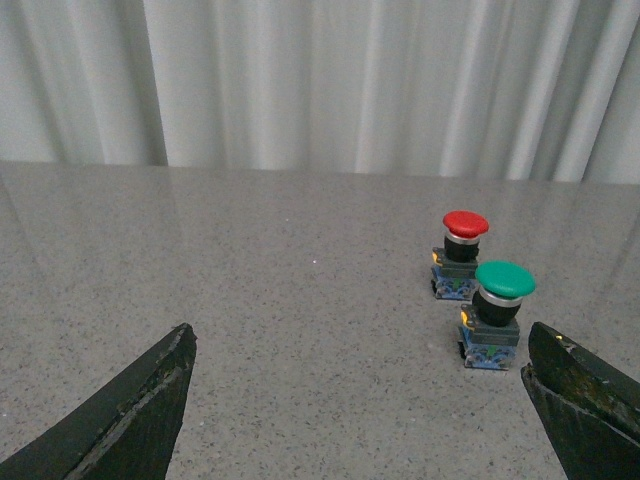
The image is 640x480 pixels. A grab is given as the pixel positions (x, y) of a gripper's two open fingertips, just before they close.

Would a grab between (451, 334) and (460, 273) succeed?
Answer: No

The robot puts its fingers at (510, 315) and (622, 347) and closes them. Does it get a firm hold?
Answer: No

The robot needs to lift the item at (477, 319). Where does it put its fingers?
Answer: [[455, 305], [534, 311]]

